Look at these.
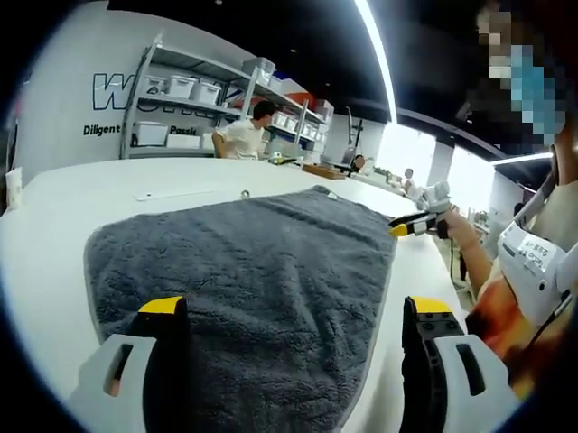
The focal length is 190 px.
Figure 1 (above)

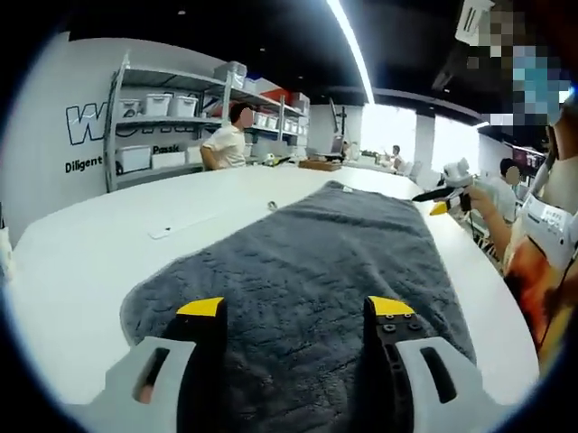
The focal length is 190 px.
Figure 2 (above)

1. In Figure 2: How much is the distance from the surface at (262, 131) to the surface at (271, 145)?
0.511 meters
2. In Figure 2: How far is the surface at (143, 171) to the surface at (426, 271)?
2.254 meters
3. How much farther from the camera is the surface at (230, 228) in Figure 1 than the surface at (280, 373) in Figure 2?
0.179 meters
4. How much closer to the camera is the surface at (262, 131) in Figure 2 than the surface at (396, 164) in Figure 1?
1.564 meters
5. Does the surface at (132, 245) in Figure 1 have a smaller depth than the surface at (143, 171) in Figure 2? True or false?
true
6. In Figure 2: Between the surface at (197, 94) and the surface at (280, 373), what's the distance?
3.300 meters
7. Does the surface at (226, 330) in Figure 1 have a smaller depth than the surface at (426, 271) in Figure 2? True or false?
true
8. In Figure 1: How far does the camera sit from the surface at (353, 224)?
0.421 meters
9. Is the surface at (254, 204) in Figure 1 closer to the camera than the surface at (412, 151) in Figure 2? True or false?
true
